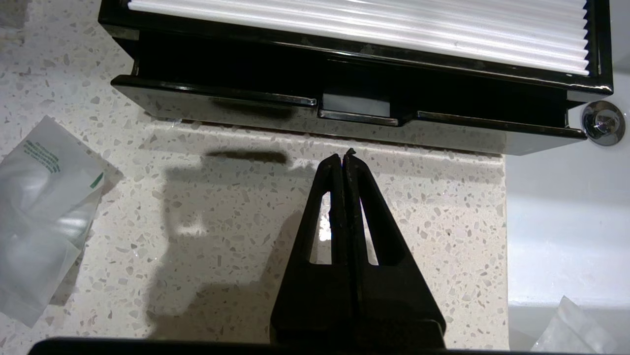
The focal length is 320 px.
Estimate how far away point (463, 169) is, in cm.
19.9
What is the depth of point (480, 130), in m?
0.148
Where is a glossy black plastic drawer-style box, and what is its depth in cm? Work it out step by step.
Pixel: (222, 73)
Edges: (116, 77), (612, 77)
Apparent size = 612 - 116 = 496 px
True size ≈ 21.0 cm
Depth = focal length · true size / apparent size = 320 · 21.0 / 496 = 13.5 cm
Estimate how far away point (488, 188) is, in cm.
19.9
